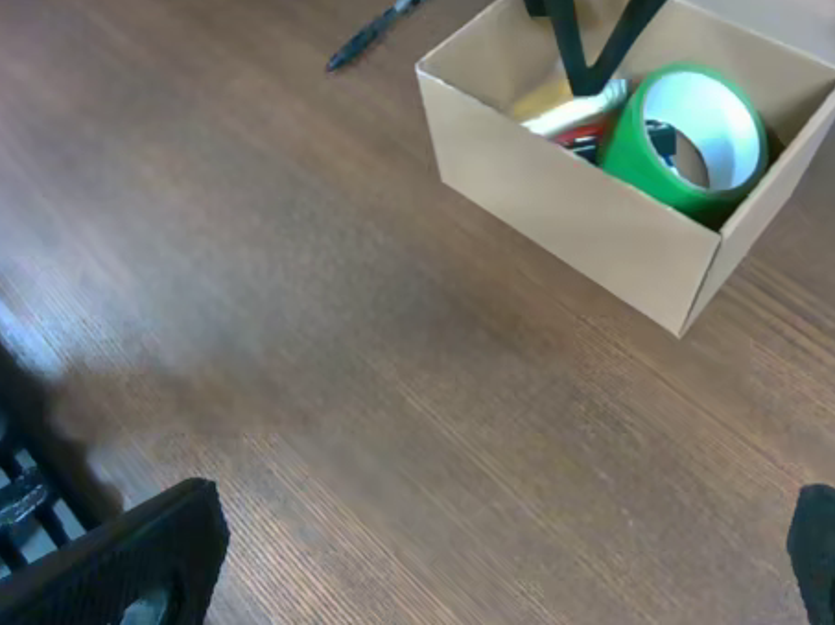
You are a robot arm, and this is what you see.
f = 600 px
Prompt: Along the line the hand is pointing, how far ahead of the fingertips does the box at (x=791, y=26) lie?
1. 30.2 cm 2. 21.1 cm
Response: 1.

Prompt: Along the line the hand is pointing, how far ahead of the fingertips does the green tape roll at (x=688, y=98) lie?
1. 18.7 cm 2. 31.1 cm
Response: 2.

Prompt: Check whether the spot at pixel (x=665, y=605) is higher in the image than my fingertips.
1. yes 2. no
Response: 2.

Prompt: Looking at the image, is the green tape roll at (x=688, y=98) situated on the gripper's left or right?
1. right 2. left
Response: 1.

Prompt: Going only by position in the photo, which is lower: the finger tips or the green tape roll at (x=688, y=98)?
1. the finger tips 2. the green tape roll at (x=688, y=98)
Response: 1.

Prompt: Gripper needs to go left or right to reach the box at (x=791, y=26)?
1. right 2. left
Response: 1.

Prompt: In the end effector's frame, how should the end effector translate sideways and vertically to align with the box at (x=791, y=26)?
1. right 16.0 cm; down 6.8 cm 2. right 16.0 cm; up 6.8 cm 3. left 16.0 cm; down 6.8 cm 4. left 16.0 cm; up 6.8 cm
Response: 2.

